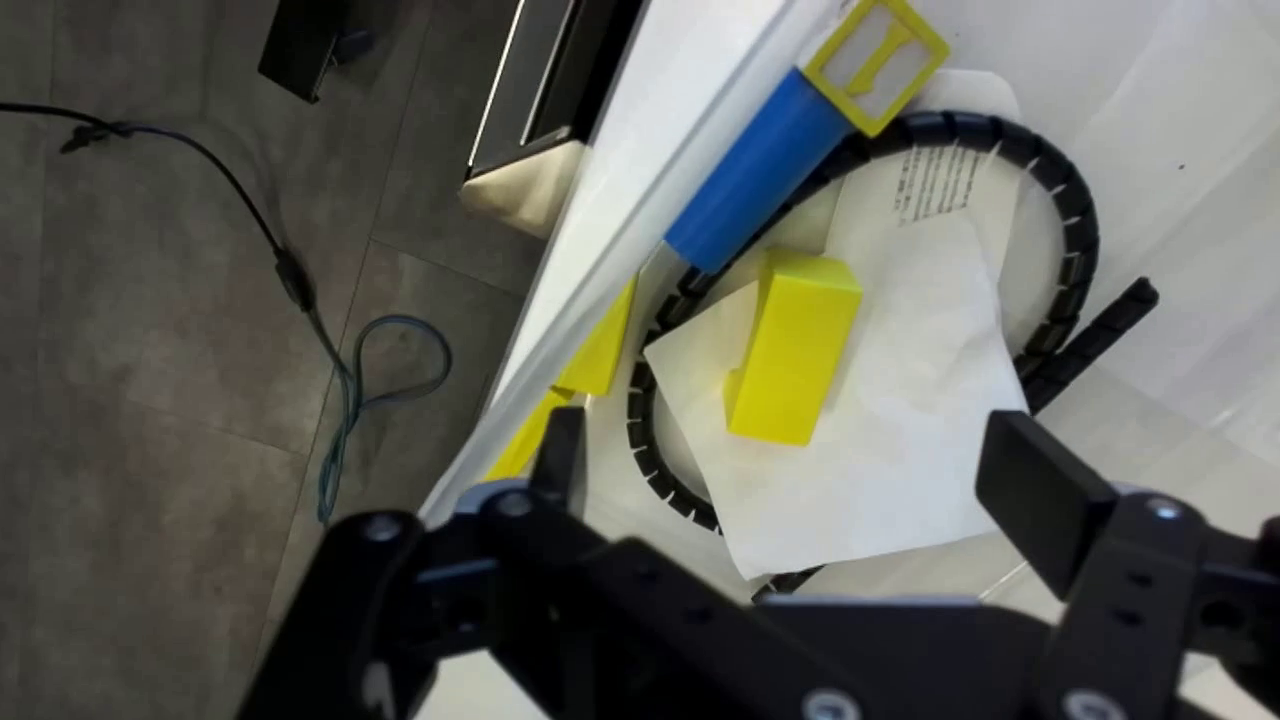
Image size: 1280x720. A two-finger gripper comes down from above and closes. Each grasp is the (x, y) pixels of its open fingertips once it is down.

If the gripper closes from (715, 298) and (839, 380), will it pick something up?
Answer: Yes

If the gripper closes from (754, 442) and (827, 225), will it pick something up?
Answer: Yes

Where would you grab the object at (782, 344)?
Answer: [[711, 327], [847, 353]]

